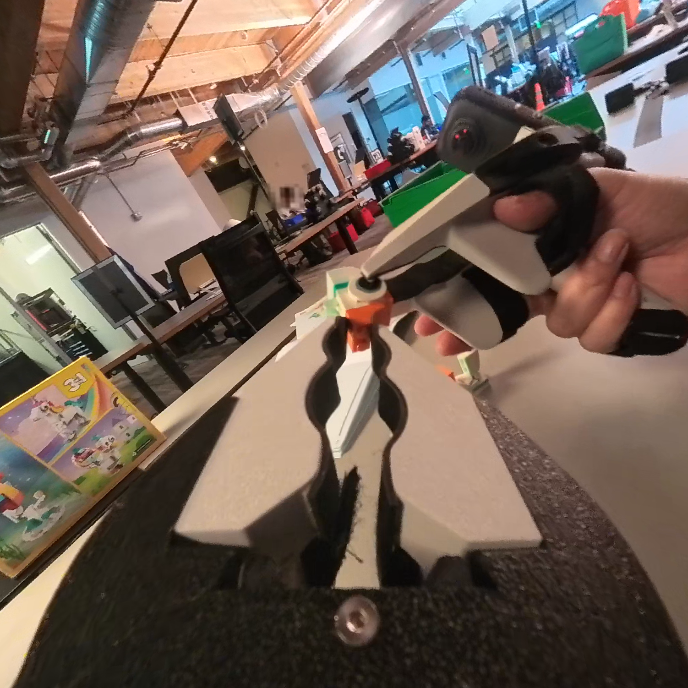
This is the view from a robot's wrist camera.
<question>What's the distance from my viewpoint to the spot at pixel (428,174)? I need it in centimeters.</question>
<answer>75.9cm.</answer>
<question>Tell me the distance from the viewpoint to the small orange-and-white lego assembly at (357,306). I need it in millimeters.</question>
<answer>150mm.</answer>
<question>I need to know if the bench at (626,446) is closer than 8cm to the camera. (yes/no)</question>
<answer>No.</answer>
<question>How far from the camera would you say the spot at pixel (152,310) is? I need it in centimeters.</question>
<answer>483.7cm.</answer>
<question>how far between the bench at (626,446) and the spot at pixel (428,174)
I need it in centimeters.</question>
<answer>70.2cm.</answer>
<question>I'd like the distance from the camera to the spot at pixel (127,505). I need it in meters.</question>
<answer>0.068m.</answer>
